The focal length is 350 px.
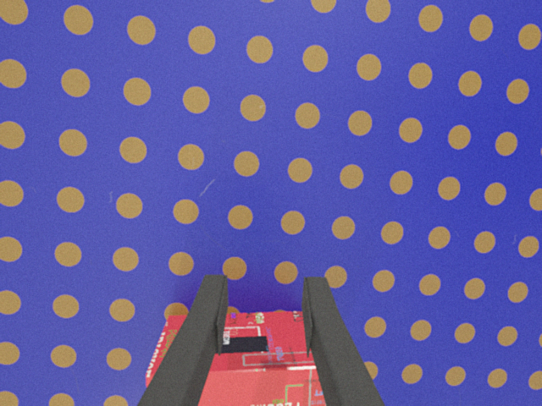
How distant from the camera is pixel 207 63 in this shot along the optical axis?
0.758 feet

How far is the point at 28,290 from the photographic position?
24.2 cm

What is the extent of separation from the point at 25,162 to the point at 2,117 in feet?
0.100

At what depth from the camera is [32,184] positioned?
0.759 ft

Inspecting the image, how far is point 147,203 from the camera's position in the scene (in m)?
0.241

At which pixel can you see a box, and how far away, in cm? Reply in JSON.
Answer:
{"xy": [255, 362], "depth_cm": 20.0}

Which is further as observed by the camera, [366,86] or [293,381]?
[366,86]

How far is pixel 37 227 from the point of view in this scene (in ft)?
0.774

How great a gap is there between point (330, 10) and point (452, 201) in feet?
0.538

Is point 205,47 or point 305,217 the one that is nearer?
point 205,47

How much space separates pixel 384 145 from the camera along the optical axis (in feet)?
0.828

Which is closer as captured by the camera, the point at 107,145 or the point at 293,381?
the point at 293,381

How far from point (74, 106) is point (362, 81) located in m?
0.193

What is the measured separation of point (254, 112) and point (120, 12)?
0.104m

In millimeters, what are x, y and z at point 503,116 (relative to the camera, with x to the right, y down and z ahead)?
(172, -64, 258)

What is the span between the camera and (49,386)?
0.833 feet

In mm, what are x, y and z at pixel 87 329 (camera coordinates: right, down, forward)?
(-131, 91, 250)

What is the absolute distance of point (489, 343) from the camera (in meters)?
0.288
